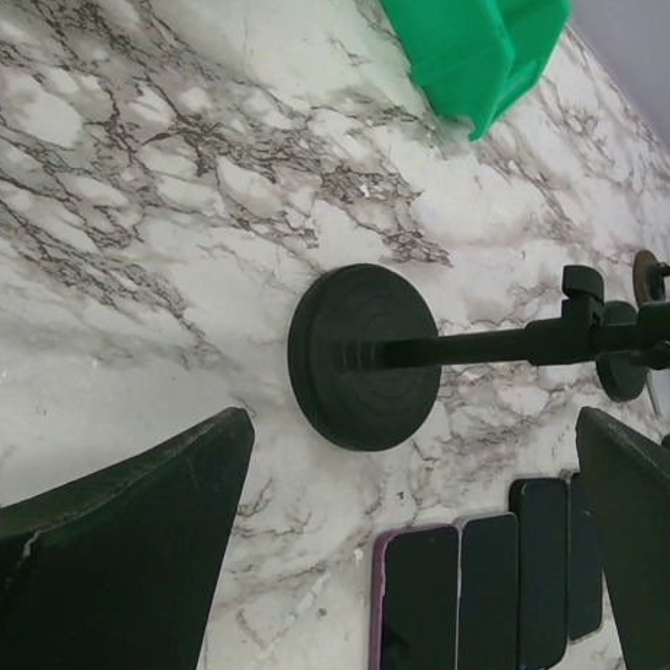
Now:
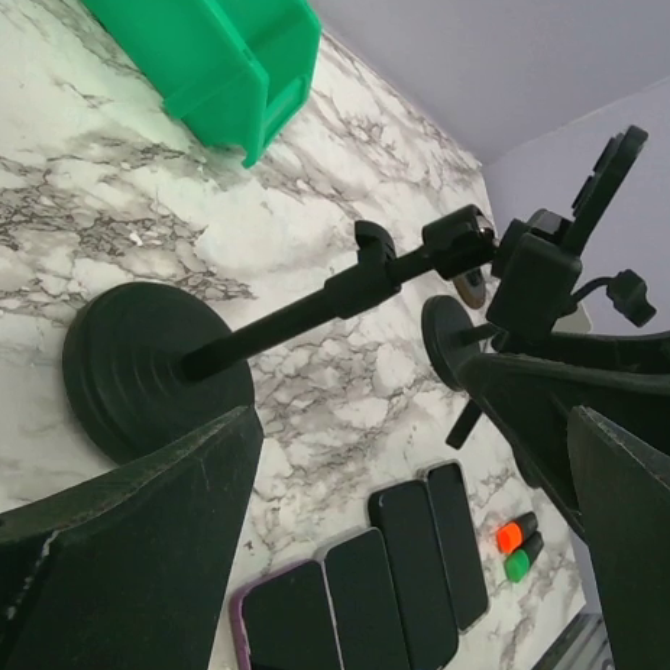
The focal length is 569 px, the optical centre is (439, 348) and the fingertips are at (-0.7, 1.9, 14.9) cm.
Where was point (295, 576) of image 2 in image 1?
[435, 537]
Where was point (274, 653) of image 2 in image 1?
[404, 603]
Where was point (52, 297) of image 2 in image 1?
[292, 229]
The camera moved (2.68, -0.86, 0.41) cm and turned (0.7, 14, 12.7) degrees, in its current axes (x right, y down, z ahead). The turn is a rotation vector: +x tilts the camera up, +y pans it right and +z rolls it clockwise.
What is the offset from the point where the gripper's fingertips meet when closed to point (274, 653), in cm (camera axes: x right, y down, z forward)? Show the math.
Same point in image 1: (404, 603)
Lens distortion: small
Without the rotation = (404, 603) rotated by (-0.7, -14, -12.7) degrees = (322, 637)
Parallax in x = 322 − 274 = 48 px
Pixels from centre = 322 − 439 = -117 px
Depth = (focal length × move right − pixels from centre × move ahead) / parallax = (569 × 2.68 − (-117) × 0.41) / 48 = (1524.92 − (-47.97)) / 48 = 1572.89 / 48 = 32.8 cm
Right of the camera ≈ -9.6 cm
Down from the camera ≈ 17.8 cm
From the fingertips = (right, down, depth) − fingertips = (-9.6, 17.8, 32.8) − (-0.7, 1.9, 14.9) = (-8.9, 15.9, 17.9) cm
Between the fingers? no
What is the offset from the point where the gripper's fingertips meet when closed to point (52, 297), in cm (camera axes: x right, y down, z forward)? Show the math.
Same point in image 1: (292, 229)
Lens distortion: too large to triangulate
Depth ≈ 28.0 cm
Right of the camera ≈ -19.3 cm
Down from the camera ≈ -2.6 cm
From the fingertips = (right, down, depth) − fingertips = (-19.3, -2.6, 28.0) − (-0.7, 1.9, 14.9) = (-18.6, -4.5, 13.1) cm
Between the fingers? no
